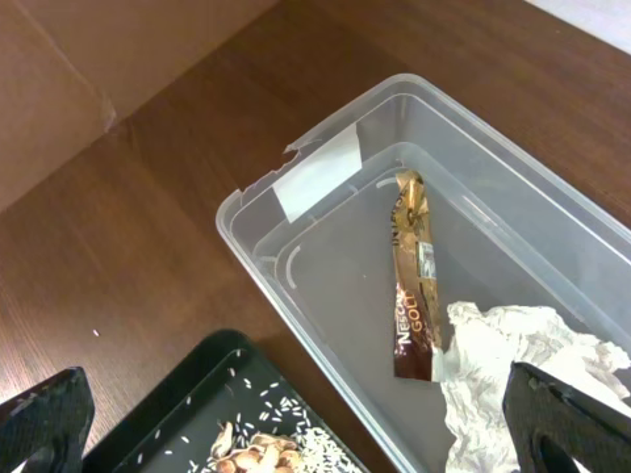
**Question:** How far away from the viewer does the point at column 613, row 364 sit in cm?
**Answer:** 31.3 cm

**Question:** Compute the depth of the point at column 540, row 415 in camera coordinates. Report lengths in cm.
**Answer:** 8.3 cm

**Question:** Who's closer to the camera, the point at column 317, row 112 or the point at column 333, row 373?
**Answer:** the point at column 333, row 373

